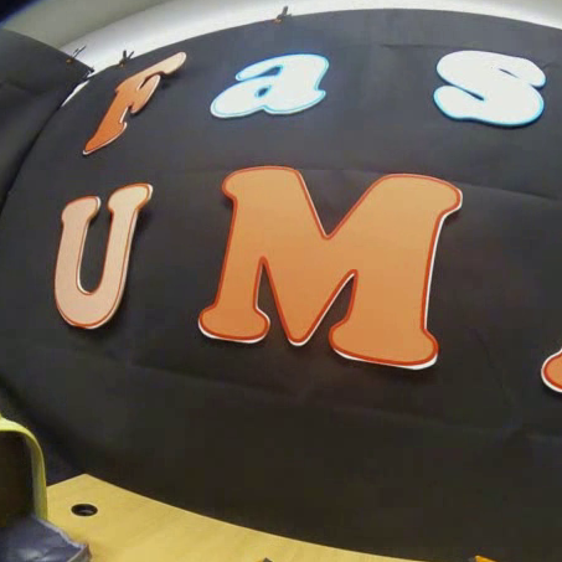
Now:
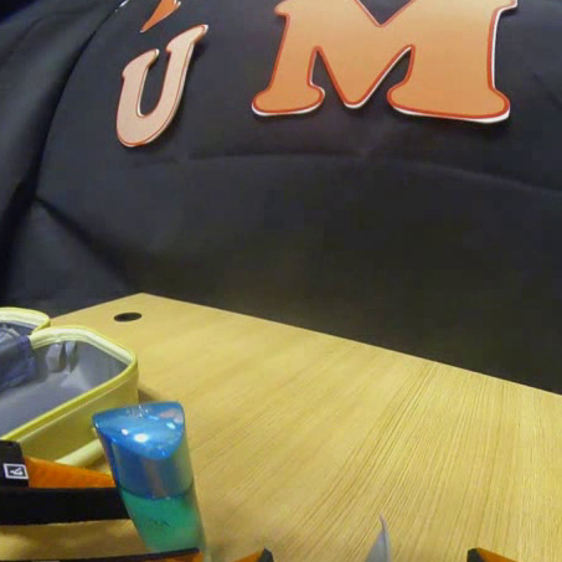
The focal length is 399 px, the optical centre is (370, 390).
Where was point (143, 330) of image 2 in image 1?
[104, 530]
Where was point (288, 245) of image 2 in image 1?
[235, 461]
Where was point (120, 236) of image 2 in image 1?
[65, 417]
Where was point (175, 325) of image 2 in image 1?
[135, 525]
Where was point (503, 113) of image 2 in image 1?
[430, 359]
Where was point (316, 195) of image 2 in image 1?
[261, 421]
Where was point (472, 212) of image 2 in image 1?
[399, 443]
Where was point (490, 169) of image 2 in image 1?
[415, 406]
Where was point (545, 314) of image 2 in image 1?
[461, 515]
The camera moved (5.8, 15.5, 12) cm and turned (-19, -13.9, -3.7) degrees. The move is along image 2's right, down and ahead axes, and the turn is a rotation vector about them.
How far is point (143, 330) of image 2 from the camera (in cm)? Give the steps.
Same point in image 1: (104, 530)
Lens distortion: too large to triangulate
Depth ~ 57.1 cm
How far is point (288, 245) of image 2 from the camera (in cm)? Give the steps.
Same point in image 1: (235, 461)
Lens distortion: too large to triangulate
Depth ~ 56.0 cm
